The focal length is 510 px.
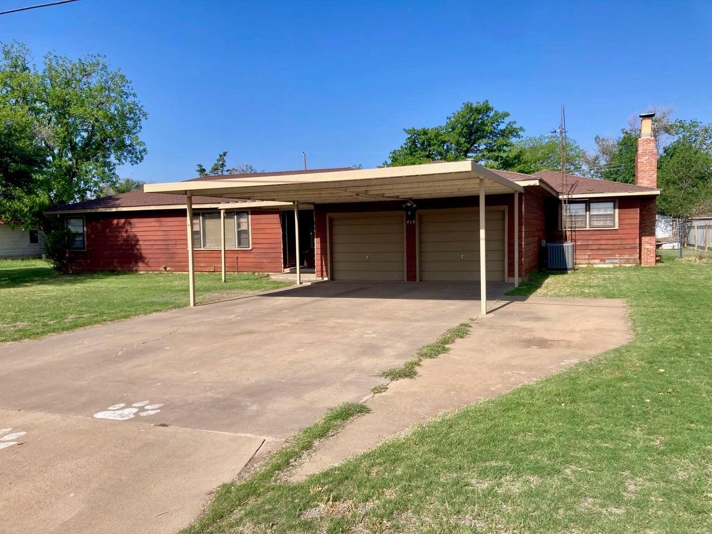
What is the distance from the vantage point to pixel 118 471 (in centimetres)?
321

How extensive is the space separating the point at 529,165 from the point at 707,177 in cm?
1231

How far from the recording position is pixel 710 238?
22625mm

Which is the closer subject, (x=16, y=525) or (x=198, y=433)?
(x=16, y=525)

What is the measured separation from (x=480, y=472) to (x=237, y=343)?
457 cm

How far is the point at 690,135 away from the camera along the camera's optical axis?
144ft

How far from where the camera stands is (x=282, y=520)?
101 inches

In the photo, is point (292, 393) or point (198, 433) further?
point (292, 393)

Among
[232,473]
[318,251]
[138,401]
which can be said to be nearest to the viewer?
[232,473]

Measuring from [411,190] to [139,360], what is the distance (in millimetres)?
6336

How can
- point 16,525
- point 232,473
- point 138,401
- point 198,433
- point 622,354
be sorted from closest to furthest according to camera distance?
point 16,525 → point 232,473 → point 198,433 → point 138,401 → point 622,354

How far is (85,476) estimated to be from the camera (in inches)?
125

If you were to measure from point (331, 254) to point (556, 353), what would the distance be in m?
9.75

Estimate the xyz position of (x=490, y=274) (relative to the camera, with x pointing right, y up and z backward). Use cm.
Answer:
(352, -19, -1330)

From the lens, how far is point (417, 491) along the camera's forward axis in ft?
9.04

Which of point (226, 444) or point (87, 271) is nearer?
point (226, 444)

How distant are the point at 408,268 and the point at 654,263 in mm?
8303

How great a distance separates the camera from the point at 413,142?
124 feet

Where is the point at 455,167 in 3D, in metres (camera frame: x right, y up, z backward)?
(1.37, 1.37, -6.99)

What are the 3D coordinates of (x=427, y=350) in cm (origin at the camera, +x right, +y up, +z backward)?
(85, -99, -600)

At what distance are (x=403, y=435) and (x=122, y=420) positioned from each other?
2314 millimetres

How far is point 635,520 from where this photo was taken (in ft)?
7.84

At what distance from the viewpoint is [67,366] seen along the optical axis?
591 cm
